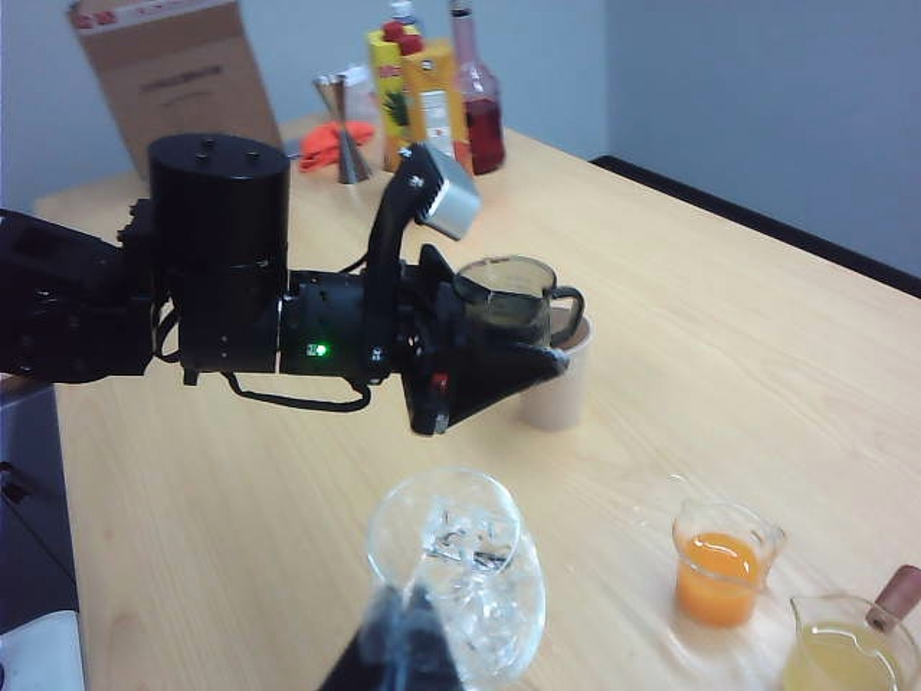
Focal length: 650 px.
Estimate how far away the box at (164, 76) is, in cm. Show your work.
Real size ≈ 21.9 cm
Endpoints: (104, 96), (252, 49)
Apparent size = √((252 − 104)² + (96 − 49)²) = 155 px
Depth = focal length × real size ÷ apparent size = 650 × 21.9 ÷ 155 = 91.8 cm
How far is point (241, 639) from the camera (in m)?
0.47
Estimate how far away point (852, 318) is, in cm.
65.2
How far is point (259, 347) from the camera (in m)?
0.32
